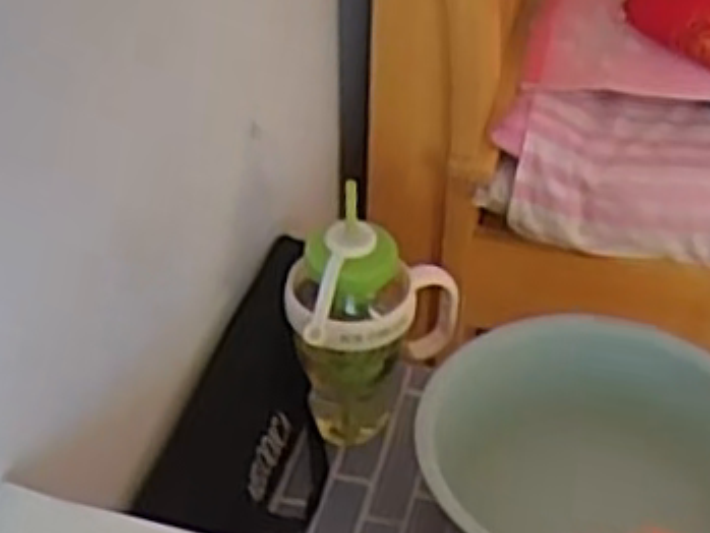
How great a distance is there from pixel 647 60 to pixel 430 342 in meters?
0.423

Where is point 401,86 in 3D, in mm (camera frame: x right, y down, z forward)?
(44, -171, 1186)

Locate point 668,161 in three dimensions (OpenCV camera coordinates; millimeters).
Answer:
(316, -106, 1257)

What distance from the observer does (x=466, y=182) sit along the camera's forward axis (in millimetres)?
1252

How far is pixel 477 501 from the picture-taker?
1.014 metres

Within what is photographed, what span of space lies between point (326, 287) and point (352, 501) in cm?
21.3

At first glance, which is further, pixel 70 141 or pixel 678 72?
pixel 678 72

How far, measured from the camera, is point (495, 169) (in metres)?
1.251

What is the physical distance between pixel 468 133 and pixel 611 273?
216mm

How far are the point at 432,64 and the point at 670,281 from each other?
13.41 inches

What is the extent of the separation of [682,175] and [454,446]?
16.62 inches

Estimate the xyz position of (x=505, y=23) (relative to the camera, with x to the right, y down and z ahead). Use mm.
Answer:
(149, -241, 1240)

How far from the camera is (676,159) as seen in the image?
4.138 ft

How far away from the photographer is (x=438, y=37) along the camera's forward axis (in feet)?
3.862

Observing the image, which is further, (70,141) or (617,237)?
(617,237)

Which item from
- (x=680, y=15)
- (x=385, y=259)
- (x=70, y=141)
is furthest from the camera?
(x=680, y=15)

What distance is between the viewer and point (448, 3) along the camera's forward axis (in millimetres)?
1169

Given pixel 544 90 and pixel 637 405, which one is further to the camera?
pixel 544 90

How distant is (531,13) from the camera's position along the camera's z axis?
4.221ft

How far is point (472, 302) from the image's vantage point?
1.343 m

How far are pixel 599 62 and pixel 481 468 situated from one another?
0.496m

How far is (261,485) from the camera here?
100.5cm

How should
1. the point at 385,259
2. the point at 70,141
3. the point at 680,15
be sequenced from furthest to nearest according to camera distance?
1. the point at 680,15
2. the point at 70,141
3. the point at 385,259
